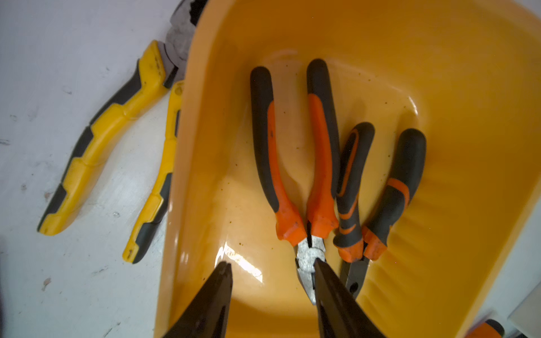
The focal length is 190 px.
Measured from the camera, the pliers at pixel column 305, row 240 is 0.134 metres away.
